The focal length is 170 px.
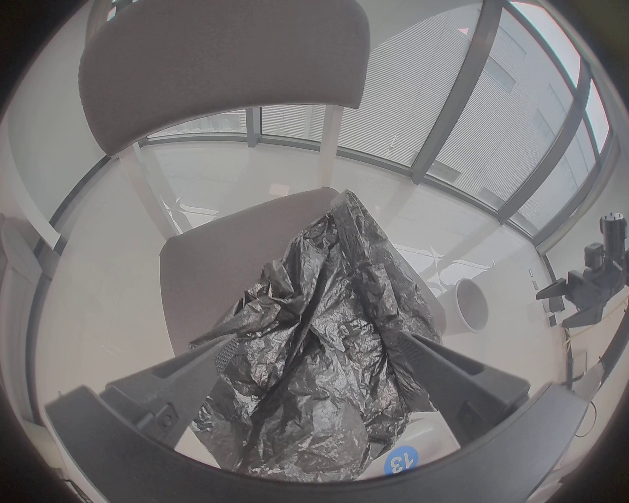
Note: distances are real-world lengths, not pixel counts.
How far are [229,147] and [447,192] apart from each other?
2.049m

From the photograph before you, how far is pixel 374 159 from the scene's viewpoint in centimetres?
126.2

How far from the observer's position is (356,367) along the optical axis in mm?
153

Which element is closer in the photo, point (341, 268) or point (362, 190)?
point (341, 268)

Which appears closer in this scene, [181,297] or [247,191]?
[181,297]

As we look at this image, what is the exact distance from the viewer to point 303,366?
12.8 centimetres

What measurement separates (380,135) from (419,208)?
66.8 cm

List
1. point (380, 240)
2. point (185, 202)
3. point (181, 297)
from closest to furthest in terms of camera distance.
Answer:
point (181, 297), point (380, 240), point (185, 202)

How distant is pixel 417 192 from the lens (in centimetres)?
122.6

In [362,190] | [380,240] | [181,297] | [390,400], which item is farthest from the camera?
[362,190]

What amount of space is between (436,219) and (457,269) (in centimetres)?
41.0

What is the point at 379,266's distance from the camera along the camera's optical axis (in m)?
0.203

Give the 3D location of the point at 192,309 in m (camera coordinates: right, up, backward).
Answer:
(-0.159, -0.073, -0.183)

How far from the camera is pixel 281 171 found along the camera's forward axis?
1.071 metres

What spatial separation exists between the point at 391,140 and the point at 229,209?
1.331 m

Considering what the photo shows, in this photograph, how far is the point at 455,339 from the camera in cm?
64.6

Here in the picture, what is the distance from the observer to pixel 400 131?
1075 mm

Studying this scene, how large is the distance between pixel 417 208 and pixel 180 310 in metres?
1.372

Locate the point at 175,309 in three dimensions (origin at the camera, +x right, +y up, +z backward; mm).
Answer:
(-186, -75, -178)

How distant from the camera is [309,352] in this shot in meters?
0.141

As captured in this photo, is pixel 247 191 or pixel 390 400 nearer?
pixel 390 400

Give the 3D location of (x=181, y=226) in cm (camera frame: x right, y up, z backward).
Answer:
(-68.9, 13.7, -72.7)

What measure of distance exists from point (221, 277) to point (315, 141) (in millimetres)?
1440
